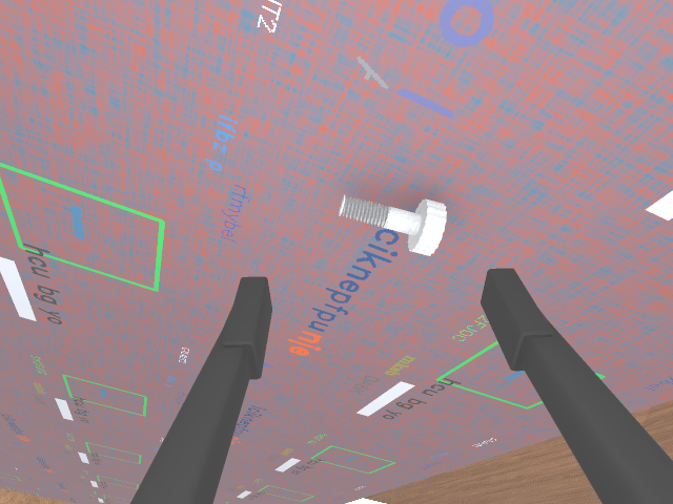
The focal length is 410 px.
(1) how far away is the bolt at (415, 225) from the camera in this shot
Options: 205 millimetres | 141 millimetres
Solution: 141 millimetres
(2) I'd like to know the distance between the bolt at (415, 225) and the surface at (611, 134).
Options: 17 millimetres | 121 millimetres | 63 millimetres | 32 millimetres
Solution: 63 millimetres
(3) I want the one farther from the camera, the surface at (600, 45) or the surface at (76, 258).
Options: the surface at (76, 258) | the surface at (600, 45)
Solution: the surface at (76, 258)
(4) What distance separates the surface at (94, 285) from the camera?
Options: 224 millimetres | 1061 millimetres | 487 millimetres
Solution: 224 millimetres
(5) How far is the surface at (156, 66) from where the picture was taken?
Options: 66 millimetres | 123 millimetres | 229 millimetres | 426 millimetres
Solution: 123 millimetres
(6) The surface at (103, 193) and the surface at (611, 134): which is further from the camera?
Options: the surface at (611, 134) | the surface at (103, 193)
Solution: the surface at (103, 193)
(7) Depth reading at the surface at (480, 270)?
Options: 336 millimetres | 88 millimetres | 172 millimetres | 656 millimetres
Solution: 172 millimetres
